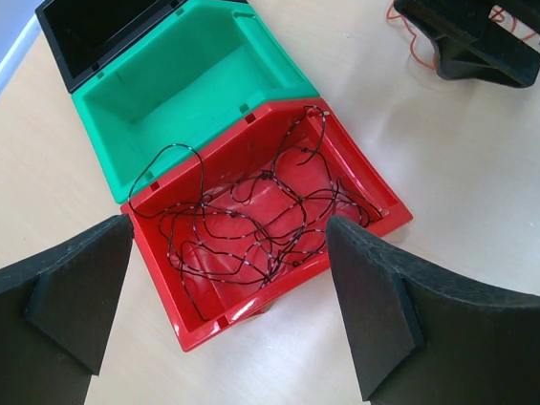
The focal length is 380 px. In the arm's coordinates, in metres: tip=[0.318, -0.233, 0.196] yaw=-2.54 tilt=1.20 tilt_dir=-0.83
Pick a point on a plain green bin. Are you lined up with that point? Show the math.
Plain green bin: pixel (211, 63)
Where the gripper would land if lowered straight down: (307, 256)
Error right in the picture ≈ -0.080 m
Error up in the picture ≈ 0.189 m
Picture right, in the arm's axes = (cos(yaw), sin(yaw)) = (cos(-2.54), sin(-2.54)) = (-0.824, -0.566)
Picture up, in the arm's axes = (-sin(yaw), cos(yaw)) = (0.566, -0.824)
Move = error right × picture right + error up × picture up = -0.080 × (-0.824, -0.566) + 0.189 × (0.566, -0.824) = (0.173, -0.110) m
Goal = tip + move = (0.318, -0.233) + (0.173, -0.110) = (0.491, -0.343) m
Length of the move = √(0.173² + (-0.110)²) = 0.205 m
Lined up (within 0.02 m)? 0.205 ≥ 0.02, so no
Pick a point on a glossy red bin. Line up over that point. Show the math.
Glossy red bin: pixel (243, 151)
Where the gripper would land if lowered straight down: (307, 256)
Error right in the picture ≈ -0.033 m
Error up in the picture ≈ 0.075 m
Picture right, in the arm's axes = (cos(yaw), sin(yaw)) = (cos(-2.54), sin(-2.54)) = (-0.824, -0.566)
Picture up, in the arm's axes = (-sin(yaw), cos(yaw)) = (0.566, -0.824)
Move = error right × picture right + error up × picture up = -0.033 × (-0.824, -0.566) + 0.075 × (0.566, -0.824) = (0.070, -0.043) m
Goal = tip + move = (0.318, -0.233) + (0.070, -0.043) = (0.388, -0.276) m
Length of the move = √(0.070² + (-0.043)²) = 0.082 m
Already lined up (within 0.02 m)? 0.082 ≥ 0.02, so no
